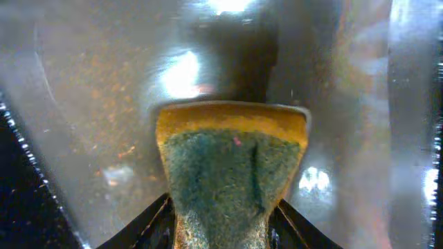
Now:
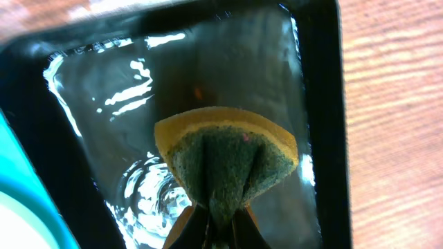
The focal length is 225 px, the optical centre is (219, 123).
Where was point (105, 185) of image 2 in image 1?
[74, 211]
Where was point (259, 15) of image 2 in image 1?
out of view
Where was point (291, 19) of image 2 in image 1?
out of view
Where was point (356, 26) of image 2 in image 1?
out of view
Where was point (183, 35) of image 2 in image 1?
out of view
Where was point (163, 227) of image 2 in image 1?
out of view
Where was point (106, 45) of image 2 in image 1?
out of view
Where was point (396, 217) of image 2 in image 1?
out of view
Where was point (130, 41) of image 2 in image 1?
out of view
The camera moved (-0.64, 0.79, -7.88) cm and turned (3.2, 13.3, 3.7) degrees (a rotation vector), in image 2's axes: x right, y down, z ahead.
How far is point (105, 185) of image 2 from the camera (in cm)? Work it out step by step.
Match in image 1: (74, 211)
Lens distortion: small
Without the rotation = (74, 211) rotated by (-3.2, -13.3, -3.7) degrees = (-12, 260)
Disparity in x = -12 − 105 = -117 px
Pixels from centre = -12 − 219 = -231 px
Depth = (focal length × move right − pixels from centre × move ahead) / disparity = (225 × (-0.64) − (-231) × (-7.88)) / (-117) = (-144 − 1820.28) / (-117) = -1964.28 / (-117) = 16.8 cm
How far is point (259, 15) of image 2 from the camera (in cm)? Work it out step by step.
Match in image 1: out of view, so can't triangulate
Estimated depth ≈ 15.5 cm
